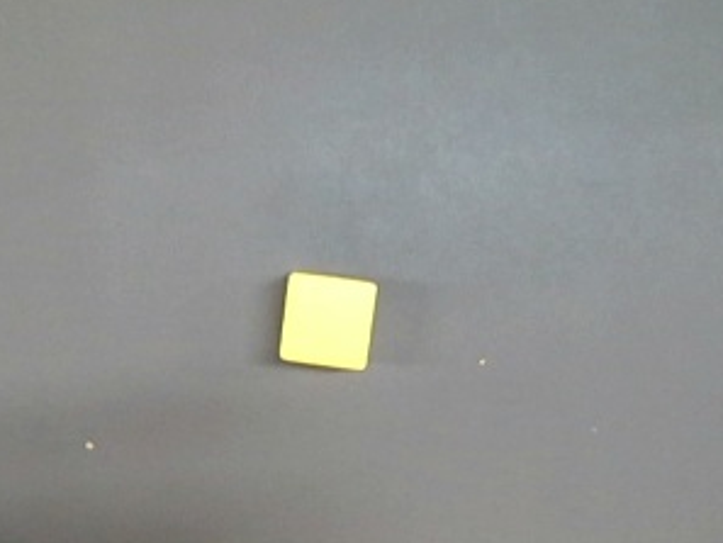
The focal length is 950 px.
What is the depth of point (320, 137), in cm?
54.3
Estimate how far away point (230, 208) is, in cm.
55.0
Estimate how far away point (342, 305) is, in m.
0.539
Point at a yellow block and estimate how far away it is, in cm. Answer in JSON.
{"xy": [327, 312], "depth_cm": 54.0}
